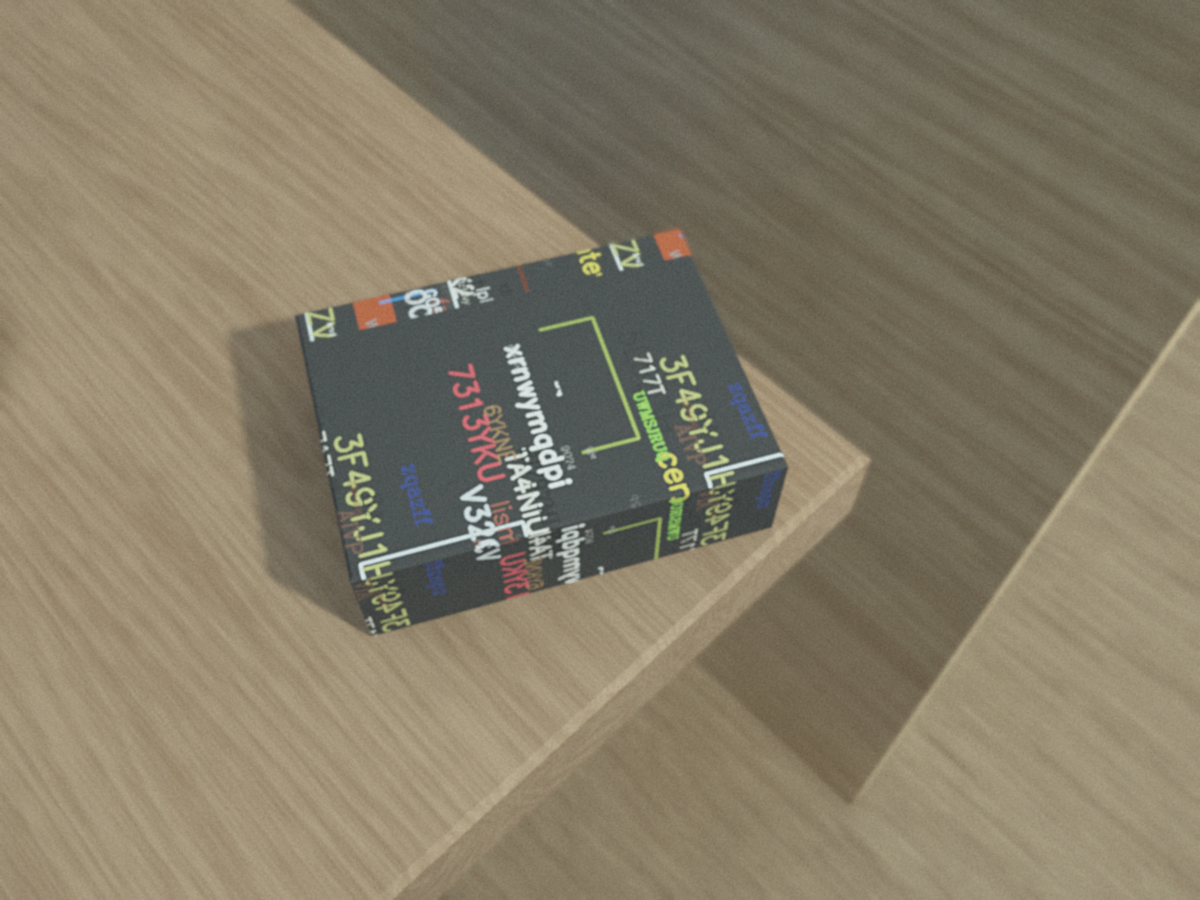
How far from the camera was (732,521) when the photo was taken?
26.0 cm

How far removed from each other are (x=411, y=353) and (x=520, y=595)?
6.0cm

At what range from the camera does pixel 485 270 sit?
31.2cm

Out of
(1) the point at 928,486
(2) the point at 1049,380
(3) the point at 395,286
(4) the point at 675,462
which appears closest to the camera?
(4) the point at 675,462

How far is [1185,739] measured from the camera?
1195 millimetres

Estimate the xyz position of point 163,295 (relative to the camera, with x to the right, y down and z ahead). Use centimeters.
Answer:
(-11.7, -4.1, 30.7)

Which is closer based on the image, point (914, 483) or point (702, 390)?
point (702, 390)

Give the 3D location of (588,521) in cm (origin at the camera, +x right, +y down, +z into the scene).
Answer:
(-0.2, 1.5, 23.9)

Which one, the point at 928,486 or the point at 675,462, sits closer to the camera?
the point at 675,462

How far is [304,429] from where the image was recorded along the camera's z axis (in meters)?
0.284

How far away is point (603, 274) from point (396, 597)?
0.091 m

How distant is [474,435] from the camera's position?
0.249 m

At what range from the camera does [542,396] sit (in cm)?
25.5

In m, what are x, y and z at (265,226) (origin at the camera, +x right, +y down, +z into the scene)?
(-0.093, -0.062, 0.320)

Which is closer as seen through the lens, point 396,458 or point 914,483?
point 396,458

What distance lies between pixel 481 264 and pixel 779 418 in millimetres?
92

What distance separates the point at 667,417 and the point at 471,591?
57 mm

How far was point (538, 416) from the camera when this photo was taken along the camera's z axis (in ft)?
0.826

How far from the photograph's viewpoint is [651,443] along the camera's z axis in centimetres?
24.8

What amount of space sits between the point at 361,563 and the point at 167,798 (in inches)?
2.49

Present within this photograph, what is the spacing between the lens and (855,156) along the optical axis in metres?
0.594

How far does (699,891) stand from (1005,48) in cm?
86.8

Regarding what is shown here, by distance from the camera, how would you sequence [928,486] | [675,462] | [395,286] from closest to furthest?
[675,462], [395,286], [928,486]
